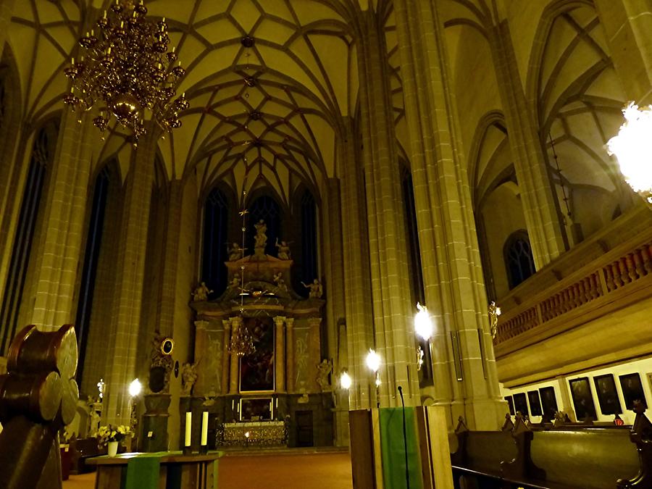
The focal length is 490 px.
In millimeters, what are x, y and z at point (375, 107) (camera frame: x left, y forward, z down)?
(-1234, 12219, -3404)

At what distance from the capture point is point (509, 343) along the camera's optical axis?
1148 cm

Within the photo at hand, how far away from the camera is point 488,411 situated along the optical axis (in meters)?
6.31

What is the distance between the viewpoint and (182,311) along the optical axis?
21141 millimetres

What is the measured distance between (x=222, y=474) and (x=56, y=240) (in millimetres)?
5854

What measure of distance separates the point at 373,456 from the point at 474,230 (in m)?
4.91

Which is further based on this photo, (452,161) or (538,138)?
(538,138)

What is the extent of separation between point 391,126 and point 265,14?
300 inches

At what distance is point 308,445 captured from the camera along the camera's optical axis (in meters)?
19.8

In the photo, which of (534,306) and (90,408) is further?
(90,408)

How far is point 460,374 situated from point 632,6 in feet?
14.9

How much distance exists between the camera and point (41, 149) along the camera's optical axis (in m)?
16.7

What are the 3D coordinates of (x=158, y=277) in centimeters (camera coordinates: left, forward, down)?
(674, 1975, 131)

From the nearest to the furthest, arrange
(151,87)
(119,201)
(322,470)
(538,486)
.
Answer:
(538,486) < (151,87) < (322,470) < (119,201)

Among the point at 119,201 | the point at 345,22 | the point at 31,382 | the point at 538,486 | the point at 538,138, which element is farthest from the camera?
the point at 119,201

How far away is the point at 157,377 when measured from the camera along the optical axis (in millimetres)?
14961

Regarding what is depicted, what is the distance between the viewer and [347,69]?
17.2 meters

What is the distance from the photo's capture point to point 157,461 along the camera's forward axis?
11.9 ft

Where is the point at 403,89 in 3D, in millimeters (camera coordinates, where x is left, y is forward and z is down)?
(-1405, 8867, -2797)

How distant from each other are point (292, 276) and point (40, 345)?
21.9 meters

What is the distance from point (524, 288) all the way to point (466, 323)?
5.22 meters

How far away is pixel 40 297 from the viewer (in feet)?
32.0

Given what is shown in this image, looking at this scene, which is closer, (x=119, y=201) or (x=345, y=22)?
(x=345, y=22)
